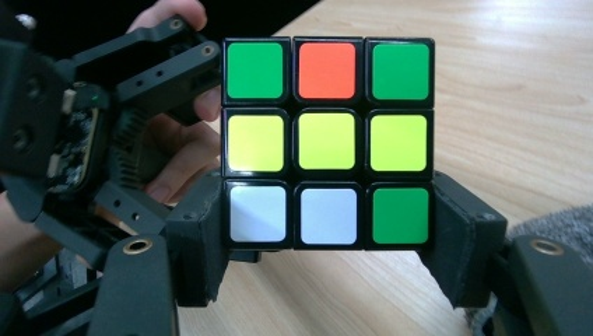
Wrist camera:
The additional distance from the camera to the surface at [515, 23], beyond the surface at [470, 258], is 24.9 centimeters.
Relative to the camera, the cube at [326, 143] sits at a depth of 8.1 centimeters.
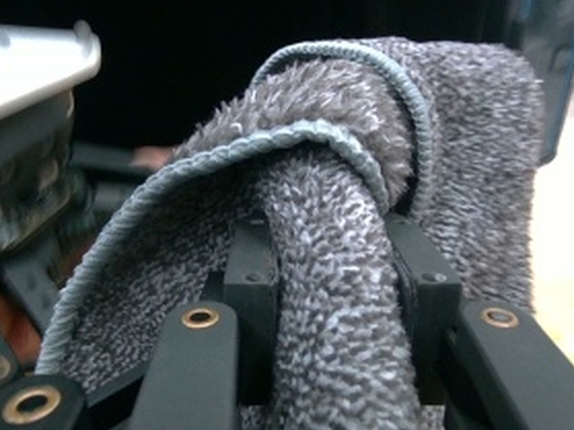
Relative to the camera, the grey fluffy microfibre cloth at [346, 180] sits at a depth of 8.7 centimeters.
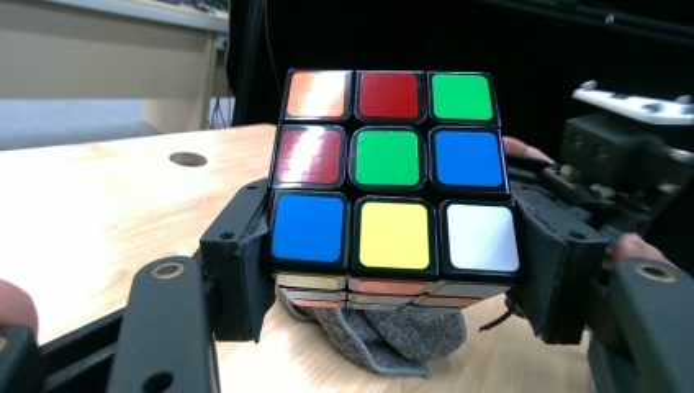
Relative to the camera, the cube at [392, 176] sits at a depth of 9.2 centimeters.
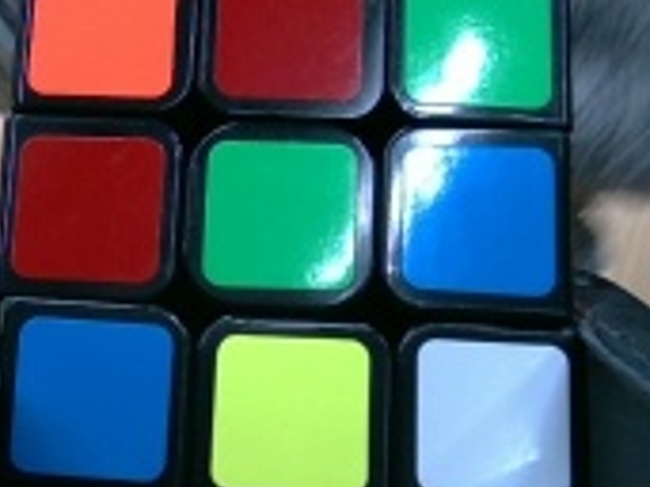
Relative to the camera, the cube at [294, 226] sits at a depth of 8.8 centimeters.
